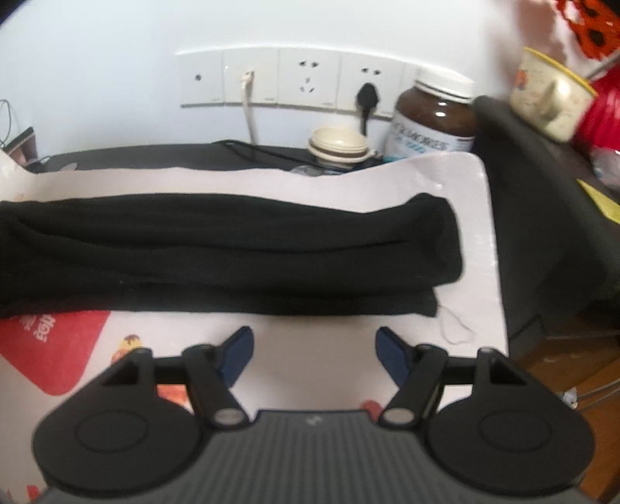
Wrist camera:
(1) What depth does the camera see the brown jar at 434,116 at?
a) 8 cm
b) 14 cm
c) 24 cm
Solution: c
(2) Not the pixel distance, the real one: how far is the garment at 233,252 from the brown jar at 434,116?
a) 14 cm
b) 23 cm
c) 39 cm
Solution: b
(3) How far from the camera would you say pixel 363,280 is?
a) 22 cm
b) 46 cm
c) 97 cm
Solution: a
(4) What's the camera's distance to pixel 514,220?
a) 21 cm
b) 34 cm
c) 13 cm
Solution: a
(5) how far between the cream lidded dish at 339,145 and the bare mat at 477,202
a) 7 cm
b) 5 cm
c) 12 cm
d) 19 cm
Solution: d
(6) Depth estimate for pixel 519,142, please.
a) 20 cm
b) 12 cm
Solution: a
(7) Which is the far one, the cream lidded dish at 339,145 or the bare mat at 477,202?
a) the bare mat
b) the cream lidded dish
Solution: b
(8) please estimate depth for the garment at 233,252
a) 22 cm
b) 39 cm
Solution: a
